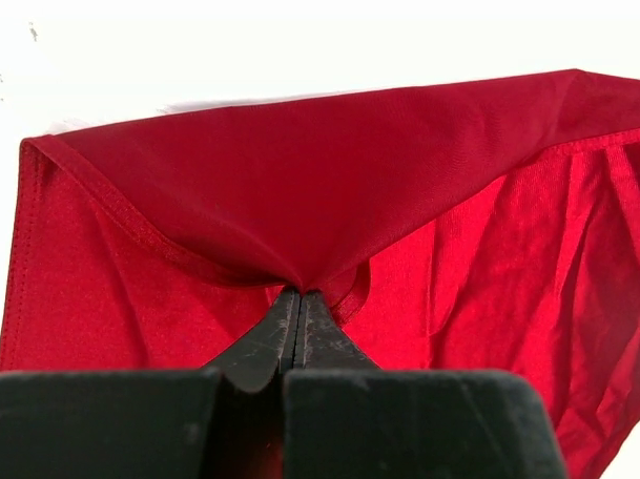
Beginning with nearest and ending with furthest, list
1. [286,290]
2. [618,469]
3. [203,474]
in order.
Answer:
[203,474], [286,290], [618,469]

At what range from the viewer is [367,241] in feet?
0.647

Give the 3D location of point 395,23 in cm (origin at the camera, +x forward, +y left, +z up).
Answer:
(19.9, -3.6, 10.4)

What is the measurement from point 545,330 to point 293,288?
0.215m

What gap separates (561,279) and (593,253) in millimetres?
29

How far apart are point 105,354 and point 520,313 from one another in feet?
0.811

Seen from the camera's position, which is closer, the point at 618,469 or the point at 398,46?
the point at 398,46

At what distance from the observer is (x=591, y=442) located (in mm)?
311

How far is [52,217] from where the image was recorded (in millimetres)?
184

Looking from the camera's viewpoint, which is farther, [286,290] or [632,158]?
[632,158]

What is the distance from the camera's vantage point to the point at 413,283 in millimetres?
238

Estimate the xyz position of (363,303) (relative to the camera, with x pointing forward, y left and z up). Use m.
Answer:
(0.227, -0.024, -0.035)

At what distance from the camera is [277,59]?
19.0 cm

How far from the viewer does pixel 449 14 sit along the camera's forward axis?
0.204 meters

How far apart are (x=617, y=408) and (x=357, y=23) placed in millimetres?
329

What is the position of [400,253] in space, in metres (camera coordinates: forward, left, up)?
(0.230, -0.045, -0.008)

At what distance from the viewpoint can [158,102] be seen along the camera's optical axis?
18.3cm

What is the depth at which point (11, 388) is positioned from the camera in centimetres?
3.3

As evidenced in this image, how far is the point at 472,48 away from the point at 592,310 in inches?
7.83

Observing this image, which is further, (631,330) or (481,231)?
(631,330)

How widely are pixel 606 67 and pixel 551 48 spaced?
0.133 ft

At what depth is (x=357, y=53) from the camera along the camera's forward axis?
19.8cm

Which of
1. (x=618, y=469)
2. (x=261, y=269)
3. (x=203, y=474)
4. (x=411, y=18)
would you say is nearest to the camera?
(x=203, y=474)
